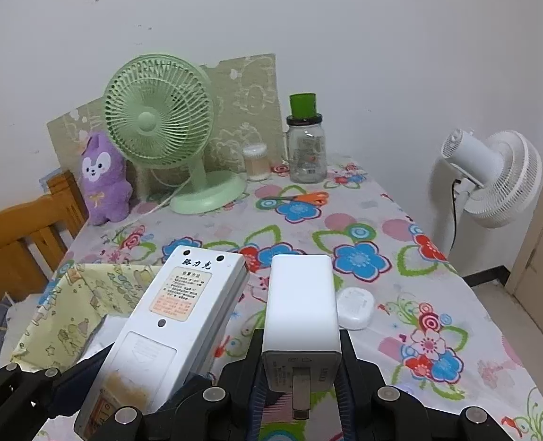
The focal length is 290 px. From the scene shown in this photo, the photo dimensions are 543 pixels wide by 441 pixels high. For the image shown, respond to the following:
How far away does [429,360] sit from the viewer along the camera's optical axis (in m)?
0.235

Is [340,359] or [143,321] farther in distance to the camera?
[143,321]

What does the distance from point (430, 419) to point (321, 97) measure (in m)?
0.696

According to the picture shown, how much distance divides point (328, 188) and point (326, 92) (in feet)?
0.841

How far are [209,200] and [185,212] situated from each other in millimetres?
55

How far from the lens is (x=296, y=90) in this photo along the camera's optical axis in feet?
2.097

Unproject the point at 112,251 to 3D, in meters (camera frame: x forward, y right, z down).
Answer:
(0.506, -0.312, 0.049)

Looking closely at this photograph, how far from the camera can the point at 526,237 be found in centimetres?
91.3

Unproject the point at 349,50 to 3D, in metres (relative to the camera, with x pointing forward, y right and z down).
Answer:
(0.593, 0.171, -0.414)

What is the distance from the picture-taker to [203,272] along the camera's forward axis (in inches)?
5.59

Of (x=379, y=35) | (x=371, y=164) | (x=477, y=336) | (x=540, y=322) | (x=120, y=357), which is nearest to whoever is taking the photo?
(x=120, y=357)

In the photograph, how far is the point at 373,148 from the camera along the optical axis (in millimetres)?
731

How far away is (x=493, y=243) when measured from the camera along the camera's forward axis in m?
0.984

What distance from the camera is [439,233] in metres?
0.903

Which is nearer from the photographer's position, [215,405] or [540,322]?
[215,405]

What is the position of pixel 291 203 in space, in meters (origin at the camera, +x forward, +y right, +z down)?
(0.538, 0.036, -0.031)

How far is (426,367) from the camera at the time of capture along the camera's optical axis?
0.230m

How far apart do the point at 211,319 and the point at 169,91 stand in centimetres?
40.5

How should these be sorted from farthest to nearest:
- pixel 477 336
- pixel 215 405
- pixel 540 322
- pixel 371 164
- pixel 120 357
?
1. pixel 540 322
2. pixel 371 164
3. pixel 477 336
4. pixel 120 357
5. pixel 215 405

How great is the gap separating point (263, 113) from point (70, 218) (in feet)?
1.869

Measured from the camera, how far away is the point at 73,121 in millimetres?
579

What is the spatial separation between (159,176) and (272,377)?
2.244 ft

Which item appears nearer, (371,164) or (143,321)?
(143,321)
